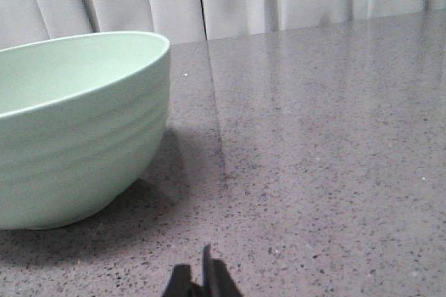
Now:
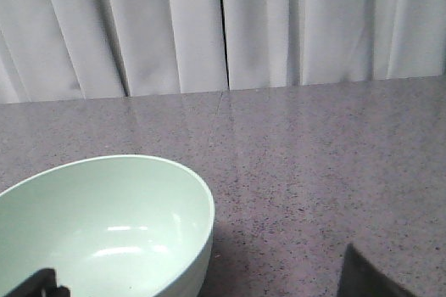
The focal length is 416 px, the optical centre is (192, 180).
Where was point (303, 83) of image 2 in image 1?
[282, 28]
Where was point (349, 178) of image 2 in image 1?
[329, 83]
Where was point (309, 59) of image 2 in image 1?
[287, 1]
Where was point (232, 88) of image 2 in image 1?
[210, 38]
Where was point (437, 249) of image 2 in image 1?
[425, 119]
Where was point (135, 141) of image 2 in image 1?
hidden
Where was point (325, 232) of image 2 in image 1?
[303, 120]
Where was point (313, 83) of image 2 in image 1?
[292, 27]
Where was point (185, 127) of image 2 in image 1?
hidden
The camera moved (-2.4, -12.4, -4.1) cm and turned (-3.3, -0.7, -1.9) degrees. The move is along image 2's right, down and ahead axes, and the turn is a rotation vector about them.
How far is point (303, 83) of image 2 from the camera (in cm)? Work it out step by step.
In image 1: (282, 28)
Lens distortion: small
Without the rotation = (282, 28) rotated by (3.3, 0.7, 1.9) degrees = (295, 3)
Shift in y = 3 - 83 = -80 px
Pixels from centre = 3 - 180 = -177 px
Depth = (focal length * move down - pixels from centre * move ahead) / shift = (416 * (-12.4) - (-177) * (-4.1)) / (-80) = (-5158.4 - 725.7) / (-80) = -5884.1 / (-80) = 73.6 cm
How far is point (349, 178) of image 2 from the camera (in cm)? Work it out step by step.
In image 1: (329, 83)
Lens distortion: small
Without the rotation = (329, 83) rotated by (3.3, 0.7, 1.9) degrees = (340, 62)
Shift in y = 62 - 178 = -116 px
Pixels from centre = 62 - 180 = -118 px
Depth = (focal length * move down - pixels from centre * move ahead) / shift = (416 * (-12.4) - (-118) * (-4.1)) / (-116) = (-5158.4 - 483.8) / (-116) = -5642.2 / (-116) = 48.6 cm
